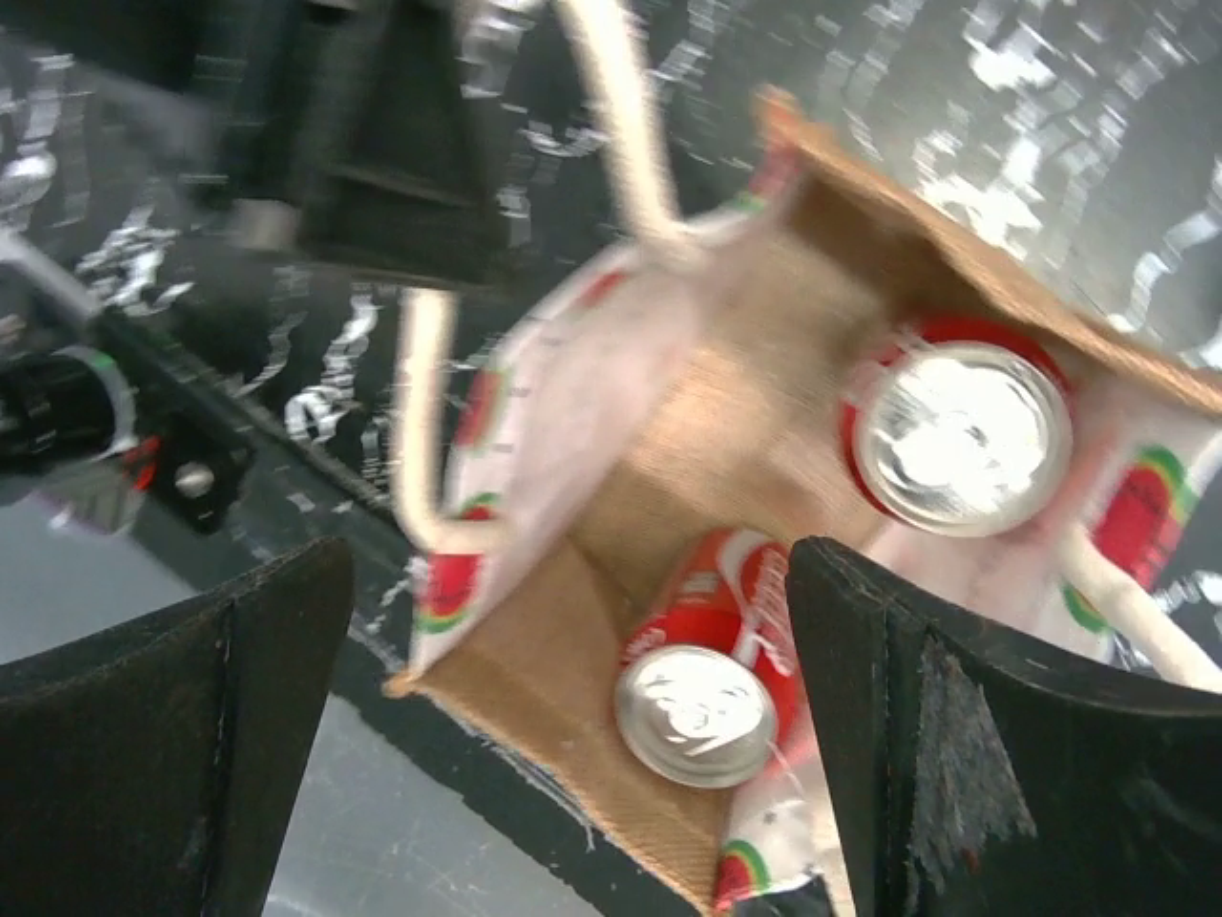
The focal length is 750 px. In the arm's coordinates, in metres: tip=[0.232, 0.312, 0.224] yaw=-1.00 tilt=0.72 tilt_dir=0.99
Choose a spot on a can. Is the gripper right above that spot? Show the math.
Can: at (711, 682)
Where the gripper would land: (735, 404)
Offset right in the image ≈ 0.013 m (measured in the arm's xy plane; from this camera angle, the point appears left of the landing spot)
Offset up in the image ≈ -0.077 m
Image right, in the arm's axes = (cos(yaw), sin(yaw)) = (cos(-1.00), sin(-1.00)) = (0.540, -0.841)
Image up, in the arm's axes = (-sin(yaw), cos(yaw)) = (0.841, 0.540)
Move = offset right · image right + offset up · image up = 0.013 · (0.540, -0.841) + (-0.077) · (0.841, 0.540) = (-0.058, -0.053) m
Goal = tip + move = (0.232, 0.312) + (-0.058, -0.053) = (0.174, 0.259) m
Distance to move = √((-0.058)² + (-0.053)²) = 0.079 m
Lined up (within 0.02 m)? 0.079 ≥ 0.02, so no
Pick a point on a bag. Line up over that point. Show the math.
Bag: at (655, 405)
Where the gripper would land: (735, 404)
Offset right in the image ≈ -0.036 m
Offset up in the image ≈ -0.003 m
Image right, in the arm's axes = (cos(yaw), sin(yaw)) = (cos(-1.00), sin(-1.00)) = (0.540, -0.841)
Image up, in the arm's axes = (-sin(yaw), cos(yaw)) = (0.841, 0.540)
Move = offset right · image right + offset up · image up = -0.036 · (0.540, -0.841) + (-0.003) · (0.841, 0.540) = (-0.022, 0.029) m
Goal = tip + move = (0.232, 0.312) + (-0.022, 0.029) = (0.210, 0.341) m
Distance to move = √((-0.022)² + 0.029²) = 0.036 m
Lined up before moving (within 0.02 m)? 0.036 ≥ 0.02, so no
